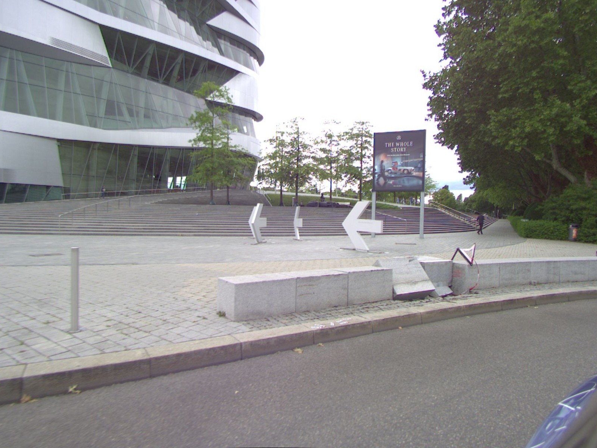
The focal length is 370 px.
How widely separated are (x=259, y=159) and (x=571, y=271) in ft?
130

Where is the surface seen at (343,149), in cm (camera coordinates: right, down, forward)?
(550, -892, 4615)

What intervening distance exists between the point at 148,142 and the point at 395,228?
134ft

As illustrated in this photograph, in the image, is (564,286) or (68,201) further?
(68,201)

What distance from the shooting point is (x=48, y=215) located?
26.7m

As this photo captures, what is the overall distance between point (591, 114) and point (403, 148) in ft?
34.5

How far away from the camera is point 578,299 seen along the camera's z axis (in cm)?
771

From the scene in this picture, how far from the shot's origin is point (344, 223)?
14576mm

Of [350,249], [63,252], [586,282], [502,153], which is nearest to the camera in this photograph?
[586,282]

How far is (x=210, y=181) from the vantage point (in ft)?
130

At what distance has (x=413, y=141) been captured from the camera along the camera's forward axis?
23.0m

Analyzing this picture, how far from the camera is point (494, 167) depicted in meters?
41.5

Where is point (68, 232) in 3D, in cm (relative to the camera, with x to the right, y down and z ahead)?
(-1329, 50, 2056)

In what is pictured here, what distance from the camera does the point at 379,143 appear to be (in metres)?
23.7

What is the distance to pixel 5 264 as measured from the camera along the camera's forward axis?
7985 mm

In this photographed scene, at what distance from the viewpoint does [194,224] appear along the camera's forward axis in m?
25.3

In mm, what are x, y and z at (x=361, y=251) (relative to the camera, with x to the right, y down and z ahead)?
(2207, 922, 13242)

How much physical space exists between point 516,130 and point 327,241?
14229mm

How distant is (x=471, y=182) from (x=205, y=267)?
1840 inches

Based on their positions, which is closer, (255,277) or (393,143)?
(255,277)

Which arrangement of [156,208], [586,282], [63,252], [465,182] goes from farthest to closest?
[465,182] → [156,208] → [63,252] → [586,282]

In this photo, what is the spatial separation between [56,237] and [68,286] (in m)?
14.3

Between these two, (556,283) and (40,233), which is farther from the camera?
(40,233)
